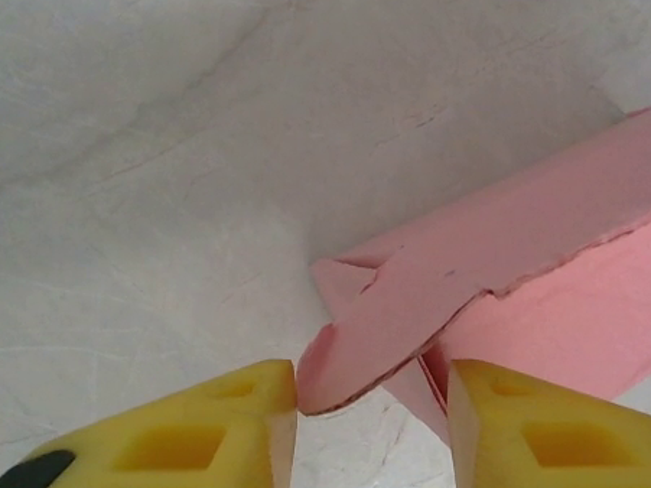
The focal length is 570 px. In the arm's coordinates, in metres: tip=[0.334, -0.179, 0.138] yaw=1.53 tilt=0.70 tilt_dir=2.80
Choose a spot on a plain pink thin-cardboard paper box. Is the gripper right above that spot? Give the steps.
Plain pink thin-cardboard paper box: pixel (575, 275)
Spot straight below the gripper: (290, 341)
Gap right in the picture ≈ 0.044 m
Gap up in the picture ≈ 0.019 m
Picture right, in the arm's axes = (cos(yaw), sin(yaw)) = (cos(1.53), sin(1.53)) = (0.041, 0.999)
Picture up, in the arm's axes = (-sin(yaw), cos(yaw)) = (-0.999, 0.041)
Move = gap right · picture right + gap up · picture up = 0.044 · (0.041, 0.999) + 0.019 · (-0.999, 0.041) = (-0.017, 0.045) m
Target = tip + move = (0.334, -0.179) + (-0.017, 0.045) = (0.317, -0.134) m
Distance to move = √((-0.017)² + 0.045²) = 0.048 m
Lined up (within 0.02 m)? 0.048 ≥ 0.02, so no
